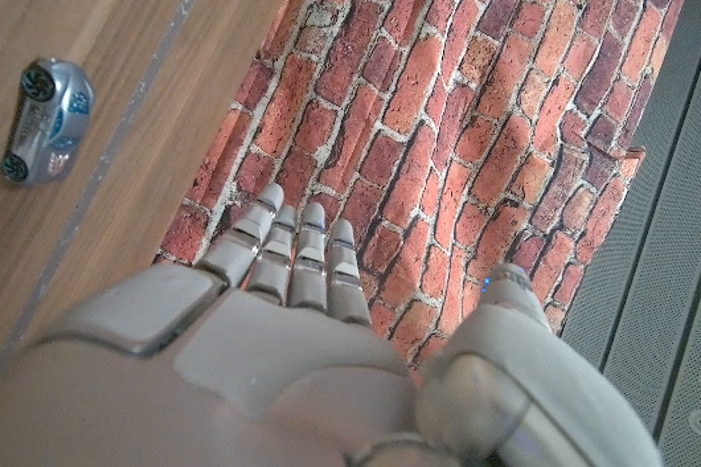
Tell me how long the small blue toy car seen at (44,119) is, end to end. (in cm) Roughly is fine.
7
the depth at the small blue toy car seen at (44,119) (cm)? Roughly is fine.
16
